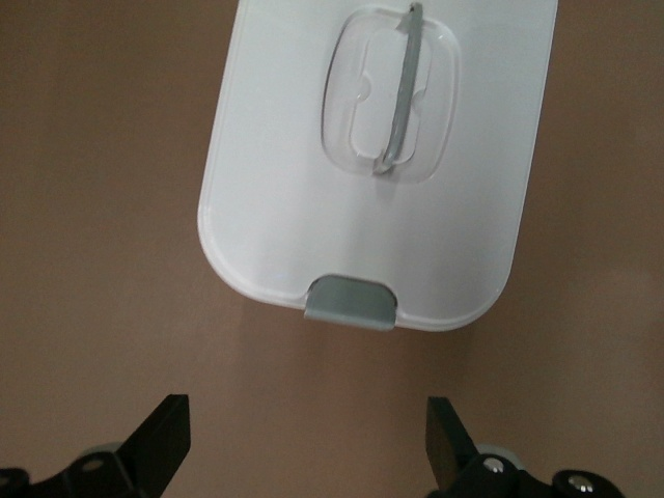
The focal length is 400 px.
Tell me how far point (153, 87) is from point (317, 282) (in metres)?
0.294

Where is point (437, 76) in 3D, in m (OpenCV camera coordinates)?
(0.077, -0.133, 0.300)

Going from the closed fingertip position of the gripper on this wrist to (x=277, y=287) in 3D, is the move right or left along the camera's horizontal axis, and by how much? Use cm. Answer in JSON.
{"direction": "left", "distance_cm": 3.0}

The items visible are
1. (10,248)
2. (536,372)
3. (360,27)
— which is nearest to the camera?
(360,27)

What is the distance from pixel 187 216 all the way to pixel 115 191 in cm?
7.6

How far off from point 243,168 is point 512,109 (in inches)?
8.18

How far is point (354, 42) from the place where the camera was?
11.53 inches

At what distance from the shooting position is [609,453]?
0.477 metres

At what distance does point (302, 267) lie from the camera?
0.941ft

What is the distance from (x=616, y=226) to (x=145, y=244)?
0.540 meters

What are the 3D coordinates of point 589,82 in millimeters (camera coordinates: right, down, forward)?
(305, -205, 477)

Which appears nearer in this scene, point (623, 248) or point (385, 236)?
point (385, 236)

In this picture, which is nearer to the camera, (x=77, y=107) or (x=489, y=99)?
(x=489, y=99)

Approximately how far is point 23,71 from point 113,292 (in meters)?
0.240

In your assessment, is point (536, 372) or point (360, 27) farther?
point (536, 372)

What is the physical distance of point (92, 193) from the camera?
1.344ft

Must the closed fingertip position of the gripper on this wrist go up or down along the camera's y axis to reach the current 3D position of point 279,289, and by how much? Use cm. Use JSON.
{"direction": "up", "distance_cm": 3.6}

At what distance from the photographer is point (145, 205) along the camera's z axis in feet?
1.365

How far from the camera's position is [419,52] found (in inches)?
11.66

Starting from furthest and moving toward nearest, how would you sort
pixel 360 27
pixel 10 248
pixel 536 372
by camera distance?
pixel 536 372, pixel 10 248, pixel 360 27

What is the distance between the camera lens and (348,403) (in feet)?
1.444

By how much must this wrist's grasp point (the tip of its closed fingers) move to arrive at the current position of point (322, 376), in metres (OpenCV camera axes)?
(-0.004, 0.071, 0.273)

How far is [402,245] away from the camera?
0.968 ft

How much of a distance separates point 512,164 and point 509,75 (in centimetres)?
6.9

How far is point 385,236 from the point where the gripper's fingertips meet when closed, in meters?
0.157

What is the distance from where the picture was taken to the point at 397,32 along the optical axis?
29.6 centimetres

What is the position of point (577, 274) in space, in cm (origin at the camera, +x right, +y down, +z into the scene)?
(28.7, 2.5, 47.3)
